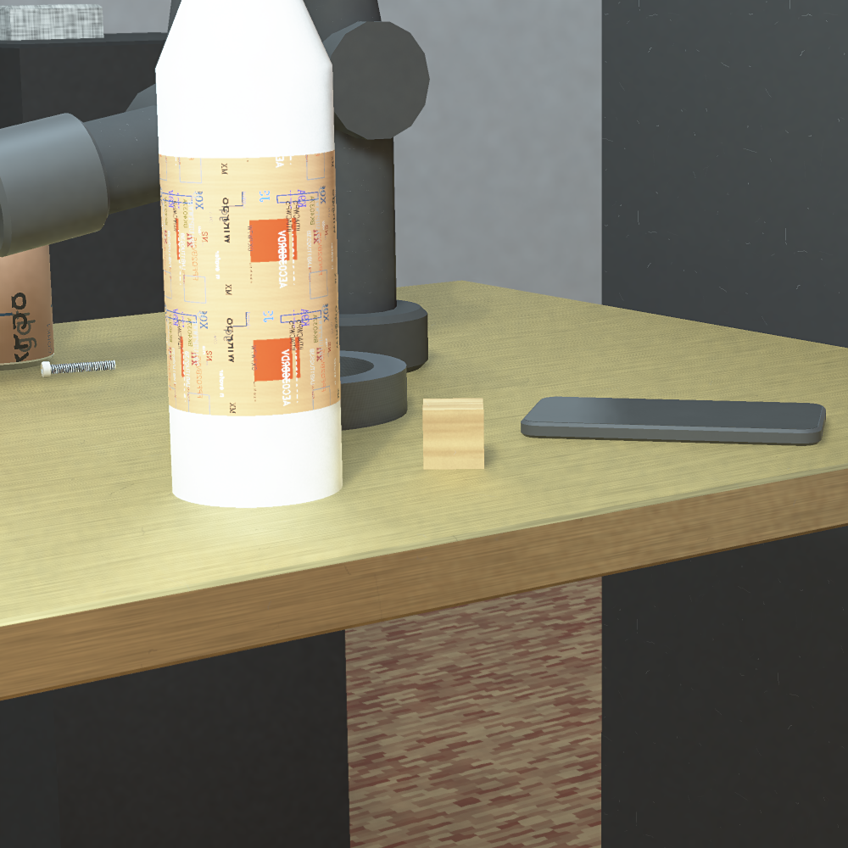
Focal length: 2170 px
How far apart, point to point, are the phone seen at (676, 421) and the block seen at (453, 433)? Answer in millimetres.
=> 127 millimetres
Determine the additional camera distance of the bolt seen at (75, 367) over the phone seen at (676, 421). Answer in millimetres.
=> 197 millimetres
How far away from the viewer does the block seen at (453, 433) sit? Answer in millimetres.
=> 998 millimetres
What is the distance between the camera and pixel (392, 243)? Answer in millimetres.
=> 1254 millimetres
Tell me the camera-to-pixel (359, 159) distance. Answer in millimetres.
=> 1229 millimetres
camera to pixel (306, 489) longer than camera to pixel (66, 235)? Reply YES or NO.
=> NO
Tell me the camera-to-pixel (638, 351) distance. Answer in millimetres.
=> 1314 millimetres
